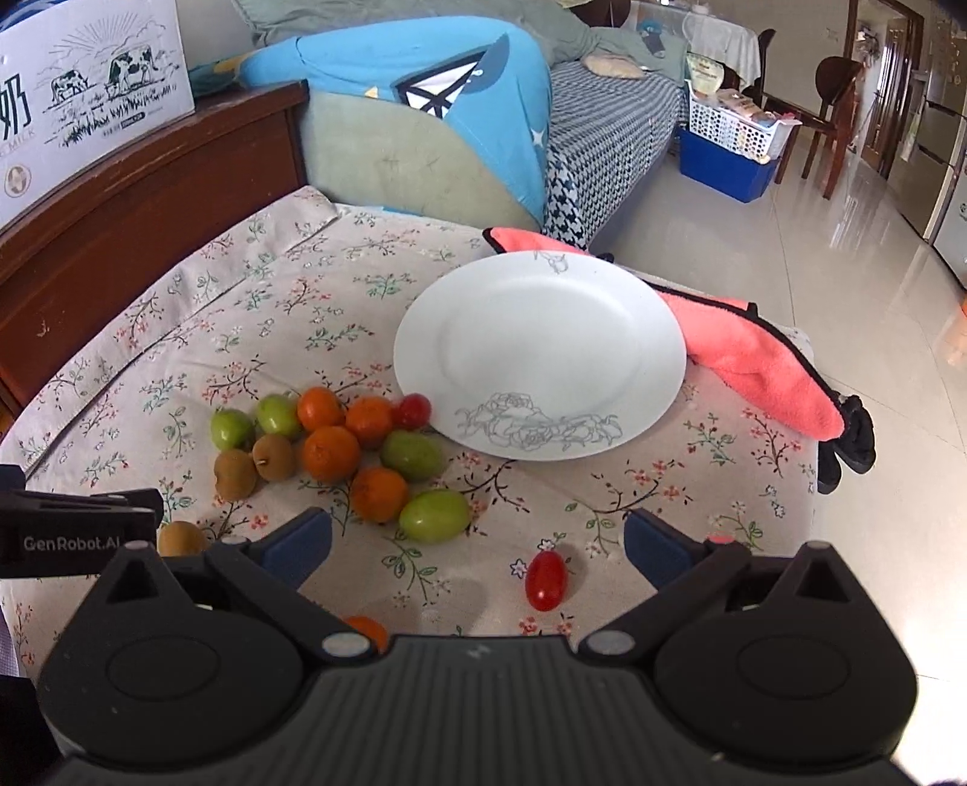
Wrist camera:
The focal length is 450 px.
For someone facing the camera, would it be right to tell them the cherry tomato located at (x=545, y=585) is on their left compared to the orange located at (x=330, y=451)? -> yes
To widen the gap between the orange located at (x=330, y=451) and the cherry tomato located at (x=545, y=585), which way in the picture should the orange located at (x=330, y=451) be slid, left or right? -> left
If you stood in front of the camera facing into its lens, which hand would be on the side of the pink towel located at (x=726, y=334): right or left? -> left
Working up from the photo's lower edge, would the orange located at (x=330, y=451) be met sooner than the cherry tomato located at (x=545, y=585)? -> no
